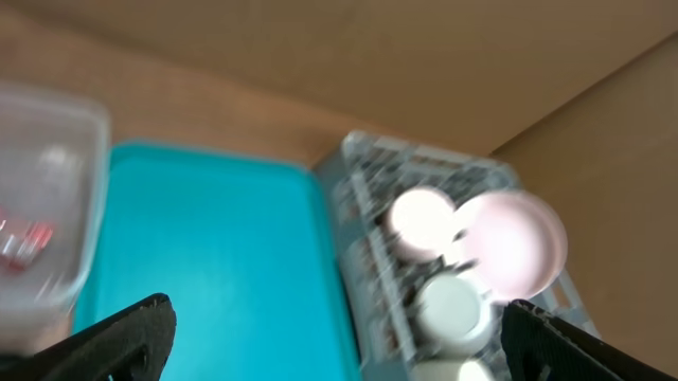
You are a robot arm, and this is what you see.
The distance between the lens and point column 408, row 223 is 0.538 m.
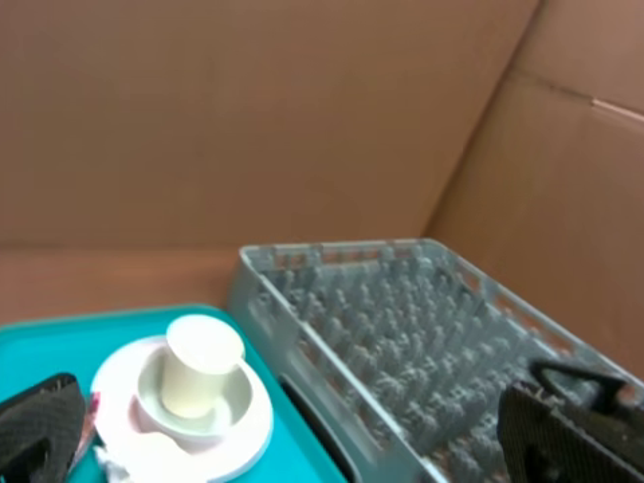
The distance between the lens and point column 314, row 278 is 0.724 m.
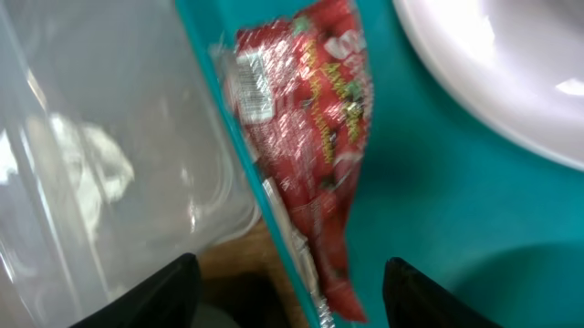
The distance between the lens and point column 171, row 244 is 0.198 m.
